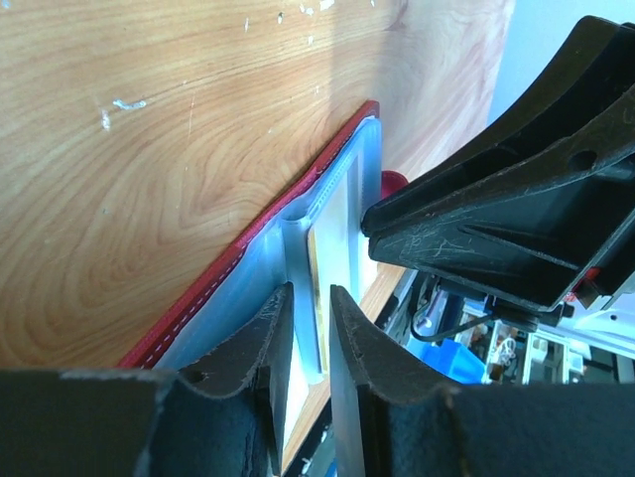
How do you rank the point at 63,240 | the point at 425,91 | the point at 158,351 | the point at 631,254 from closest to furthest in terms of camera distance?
1. the point at 63,240
2. the point at 158,351
3. the point at 631,254
4. the point at 425,91

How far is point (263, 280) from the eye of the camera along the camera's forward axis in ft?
0.43

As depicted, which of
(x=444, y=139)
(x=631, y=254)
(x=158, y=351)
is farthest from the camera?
(x=444, y=139)

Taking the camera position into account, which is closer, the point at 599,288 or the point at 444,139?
the point at 599,288

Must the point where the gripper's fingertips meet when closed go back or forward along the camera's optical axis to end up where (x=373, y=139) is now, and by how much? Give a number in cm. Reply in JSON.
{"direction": "forward", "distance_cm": 3.2}

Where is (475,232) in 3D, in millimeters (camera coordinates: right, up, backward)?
(60, 2, -164)

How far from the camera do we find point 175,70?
3.26 inches

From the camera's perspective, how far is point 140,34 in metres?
0.07

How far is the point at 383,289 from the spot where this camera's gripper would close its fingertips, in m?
0.17

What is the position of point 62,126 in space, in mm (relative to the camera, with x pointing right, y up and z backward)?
(-39, 17, -66)

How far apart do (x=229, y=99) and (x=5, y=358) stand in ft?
0.22

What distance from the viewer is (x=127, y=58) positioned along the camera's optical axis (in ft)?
0.24

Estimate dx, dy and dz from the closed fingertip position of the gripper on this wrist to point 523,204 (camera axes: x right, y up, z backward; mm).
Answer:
(78, 32, -9)

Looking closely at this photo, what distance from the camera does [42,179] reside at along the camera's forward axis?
0.07 m

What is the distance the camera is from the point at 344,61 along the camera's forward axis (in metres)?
0.15

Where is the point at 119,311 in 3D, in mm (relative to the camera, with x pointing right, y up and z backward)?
(-40, -15, -87)

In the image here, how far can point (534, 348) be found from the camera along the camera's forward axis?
211.05 inches

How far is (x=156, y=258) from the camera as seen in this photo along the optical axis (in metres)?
0.09

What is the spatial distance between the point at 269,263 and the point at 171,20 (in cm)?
7.2

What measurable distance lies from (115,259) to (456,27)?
0.964 ft

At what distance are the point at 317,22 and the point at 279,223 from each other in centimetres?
6.0

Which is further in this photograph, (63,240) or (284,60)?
(284,60)

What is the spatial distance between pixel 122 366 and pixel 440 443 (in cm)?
7.7

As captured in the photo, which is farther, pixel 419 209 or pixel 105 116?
pixel 419 209

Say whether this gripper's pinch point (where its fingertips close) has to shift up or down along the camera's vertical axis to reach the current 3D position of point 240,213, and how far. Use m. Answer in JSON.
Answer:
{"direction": "up", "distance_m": 0.026}

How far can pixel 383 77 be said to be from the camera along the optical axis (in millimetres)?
190

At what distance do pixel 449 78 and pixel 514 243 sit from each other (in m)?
0.20
